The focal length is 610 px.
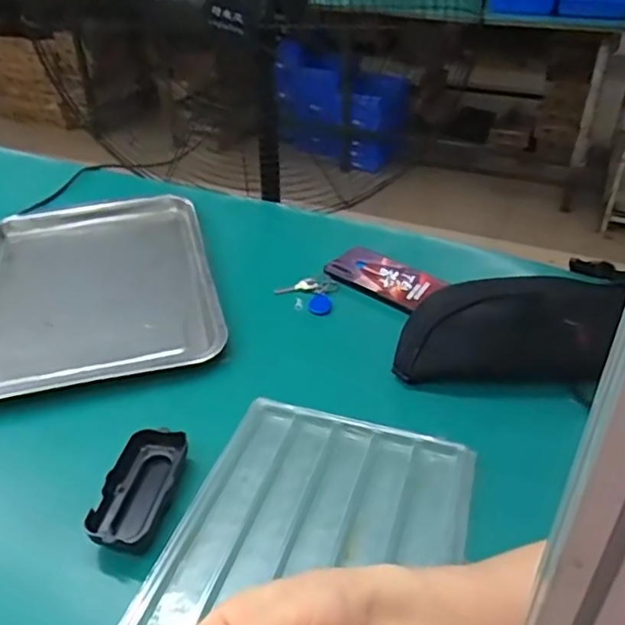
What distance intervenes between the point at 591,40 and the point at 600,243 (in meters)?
0.721

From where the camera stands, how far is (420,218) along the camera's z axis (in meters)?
2.470

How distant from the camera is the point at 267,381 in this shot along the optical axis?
2.086 ft

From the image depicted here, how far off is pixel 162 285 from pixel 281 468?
0.330 meters

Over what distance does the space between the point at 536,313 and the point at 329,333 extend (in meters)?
0.223

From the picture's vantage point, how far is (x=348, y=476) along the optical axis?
0.535 metres

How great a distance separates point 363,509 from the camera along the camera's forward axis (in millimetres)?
514

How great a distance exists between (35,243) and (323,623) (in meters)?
0.711

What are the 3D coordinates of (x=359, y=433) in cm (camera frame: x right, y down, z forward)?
(4.3, 11.0, 56.0)

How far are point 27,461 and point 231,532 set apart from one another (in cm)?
25.3

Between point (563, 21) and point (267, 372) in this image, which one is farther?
point (563, 21)

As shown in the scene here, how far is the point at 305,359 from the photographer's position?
65.5cm

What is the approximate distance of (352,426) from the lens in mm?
564

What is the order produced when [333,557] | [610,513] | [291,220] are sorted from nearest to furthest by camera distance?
[610,513]
[333,557]
[291,220]

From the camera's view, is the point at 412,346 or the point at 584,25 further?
the point at 584,25

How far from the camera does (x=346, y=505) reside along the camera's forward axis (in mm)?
513

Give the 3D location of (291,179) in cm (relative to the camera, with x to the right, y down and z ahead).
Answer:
(-6.6, -40.9, 186.6)

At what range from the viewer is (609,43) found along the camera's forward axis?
210.2 cm

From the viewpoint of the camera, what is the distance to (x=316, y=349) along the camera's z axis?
26.15 inches

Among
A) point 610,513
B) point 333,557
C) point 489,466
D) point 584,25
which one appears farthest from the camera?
point 584,25

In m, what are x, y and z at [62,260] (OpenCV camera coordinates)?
(-0.336, -0.070, 0.819)

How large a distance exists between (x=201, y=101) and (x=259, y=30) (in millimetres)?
1866
